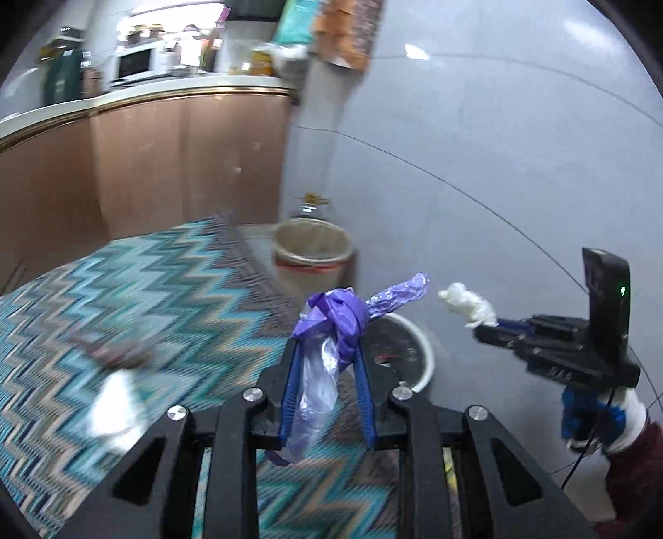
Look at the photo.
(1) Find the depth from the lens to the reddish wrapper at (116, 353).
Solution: 17.9 cm
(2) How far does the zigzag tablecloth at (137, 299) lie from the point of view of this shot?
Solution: 25.8 cm
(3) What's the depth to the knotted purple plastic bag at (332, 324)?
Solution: 12.1 cm
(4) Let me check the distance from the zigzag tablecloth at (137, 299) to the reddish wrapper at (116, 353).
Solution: 9.9 cm
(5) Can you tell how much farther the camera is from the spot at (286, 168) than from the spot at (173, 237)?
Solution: 67.7 cm
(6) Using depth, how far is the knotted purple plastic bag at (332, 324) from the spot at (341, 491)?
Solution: 15.0 cm
